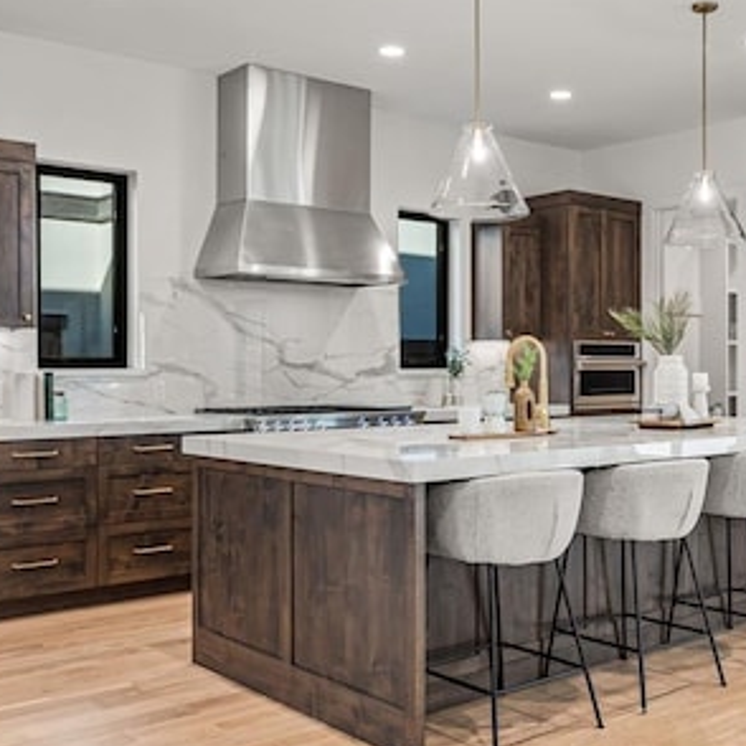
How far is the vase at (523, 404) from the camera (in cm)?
396.7
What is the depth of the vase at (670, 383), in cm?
450.4
